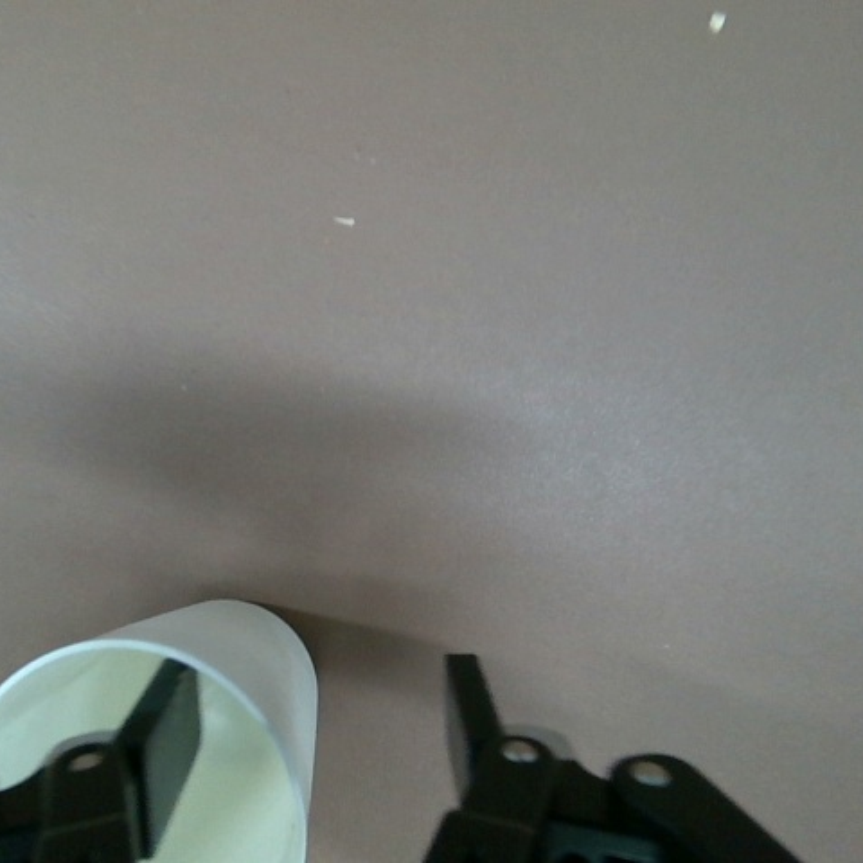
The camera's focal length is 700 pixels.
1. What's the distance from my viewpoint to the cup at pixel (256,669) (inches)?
6.2
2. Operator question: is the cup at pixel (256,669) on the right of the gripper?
no
